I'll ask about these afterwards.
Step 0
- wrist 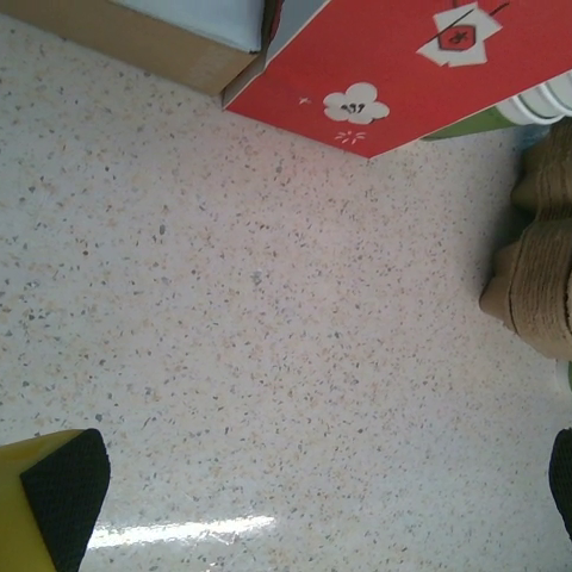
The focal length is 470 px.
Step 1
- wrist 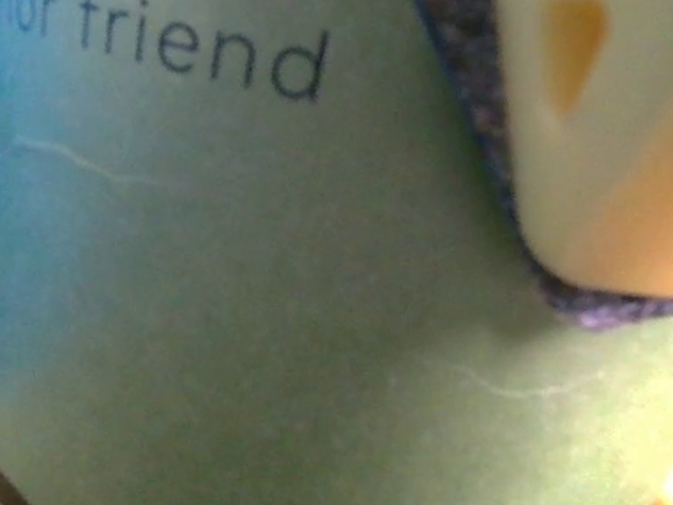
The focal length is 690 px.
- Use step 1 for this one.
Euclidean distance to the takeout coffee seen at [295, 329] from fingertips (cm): 5
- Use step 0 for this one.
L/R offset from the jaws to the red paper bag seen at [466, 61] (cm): 6 right
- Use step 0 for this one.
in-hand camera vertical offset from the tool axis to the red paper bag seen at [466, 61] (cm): 7 up
